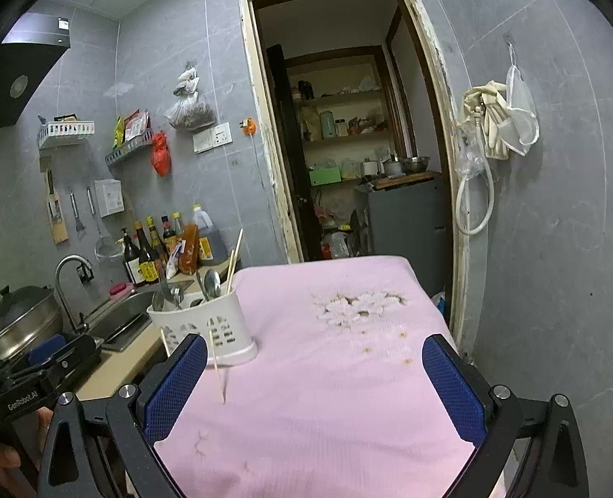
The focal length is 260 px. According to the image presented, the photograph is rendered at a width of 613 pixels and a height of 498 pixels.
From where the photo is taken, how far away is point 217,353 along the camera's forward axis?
40.2 cm

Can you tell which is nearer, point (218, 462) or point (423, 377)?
point (218, 462)

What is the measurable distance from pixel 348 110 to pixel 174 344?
222.7cm

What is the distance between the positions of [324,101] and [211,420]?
2.30 metres

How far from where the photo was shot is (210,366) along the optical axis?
15.98 inches

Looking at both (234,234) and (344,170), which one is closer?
(234,234)

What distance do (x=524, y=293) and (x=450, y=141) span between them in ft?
2.08

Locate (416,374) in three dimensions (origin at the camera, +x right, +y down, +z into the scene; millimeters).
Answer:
(154, 173, 303)

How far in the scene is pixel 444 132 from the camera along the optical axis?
0.84 metres

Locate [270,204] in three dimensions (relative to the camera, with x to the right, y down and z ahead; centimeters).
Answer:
(-14.1, -17.4, 98.5)

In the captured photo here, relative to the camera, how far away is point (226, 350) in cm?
40.5

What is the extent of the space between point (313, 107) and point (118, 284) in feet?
6.56

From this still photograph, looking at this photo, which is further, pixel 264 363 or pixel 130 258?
pixel 130 258

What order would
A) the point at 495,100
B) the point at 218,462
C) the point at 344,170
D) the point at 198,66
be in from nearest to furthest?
the point at 218,462 < the point at 495,100 < the point at 198,66 < the point at 344,170

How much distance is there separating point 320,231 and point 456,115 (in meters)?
1.40

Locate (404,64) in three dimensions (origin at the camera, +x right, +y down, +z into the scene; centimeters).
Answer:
(70.0, -136.9, 141.3)

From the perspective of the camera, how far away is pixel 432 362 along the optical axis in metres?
0.09

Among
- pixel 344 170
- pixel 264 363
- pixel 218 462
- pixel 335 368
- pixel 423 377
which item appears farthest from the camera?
pixel 344 170

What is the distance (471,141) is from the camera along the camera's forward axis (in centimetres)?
68.1

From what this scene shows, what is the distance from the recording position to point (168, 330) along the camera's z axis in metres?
0.39

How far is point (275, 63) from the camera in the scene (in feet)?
4.89

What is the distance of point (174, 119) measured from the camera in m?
0.81

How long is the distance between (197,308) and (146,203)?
941 millimetres
